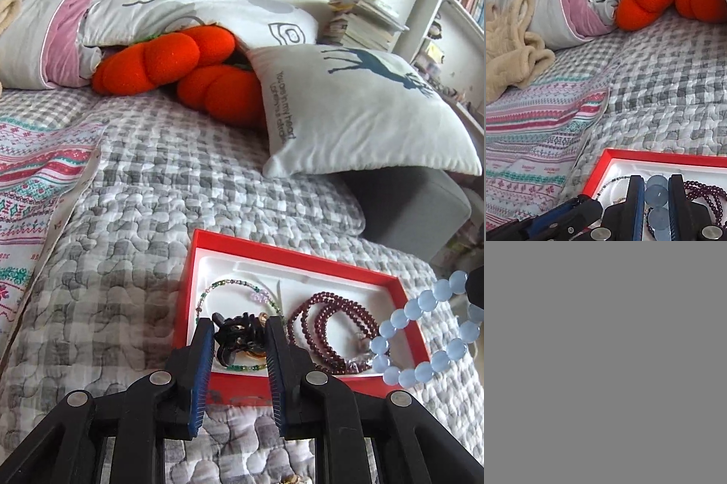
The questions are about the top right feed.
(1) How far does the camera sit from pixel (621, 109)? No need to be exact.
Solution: Around 476 mm.
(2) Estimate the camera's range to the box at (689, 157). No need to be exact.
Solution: Around 224 mm.
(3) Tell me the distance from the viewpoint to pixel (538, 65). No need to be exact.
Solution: Around 875 mm.
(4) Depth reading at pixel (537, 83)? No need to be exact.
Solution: Around 769 mm.
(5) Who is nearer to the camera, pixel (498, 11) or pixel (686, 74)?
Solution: Pixel (686, 74).
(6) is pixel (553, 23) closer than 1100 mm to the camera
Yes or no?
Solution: Yes.
